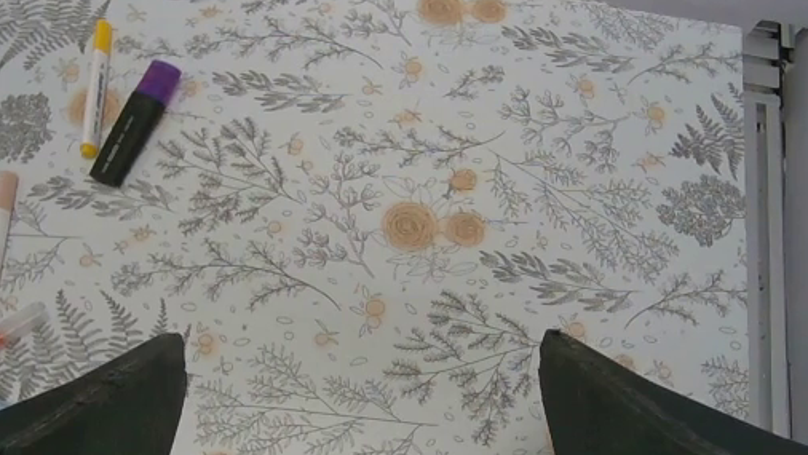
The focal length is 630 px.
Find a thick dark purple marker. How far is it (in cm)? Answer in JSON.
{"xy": [146, 107], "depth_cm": 46.7}
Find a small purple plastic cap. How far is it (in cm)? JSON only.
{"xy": [160, 80], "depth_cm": 47.6}
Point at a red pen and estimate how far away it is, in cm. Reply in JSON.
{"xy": [32, 316], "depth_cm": 42.1}
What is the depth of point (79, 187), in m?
0.461
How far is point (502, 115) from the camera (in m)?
0.488
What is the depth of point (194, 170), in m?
0.467
